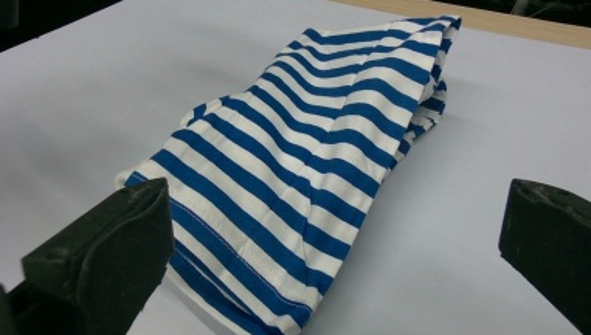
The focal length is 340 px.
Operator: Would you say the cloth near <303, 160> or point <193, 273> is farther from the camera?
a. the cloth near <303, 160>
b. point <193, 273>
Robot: a
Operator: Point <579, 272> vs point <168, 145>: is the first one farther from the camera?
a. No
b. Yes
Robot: a
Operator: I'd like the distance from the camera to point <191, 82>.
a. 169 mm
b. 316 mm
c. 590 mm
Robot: b
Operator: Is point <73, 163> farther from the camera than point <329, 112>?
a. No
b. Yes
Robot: b
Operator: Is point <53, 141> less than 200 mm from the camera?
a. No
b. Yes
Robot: a
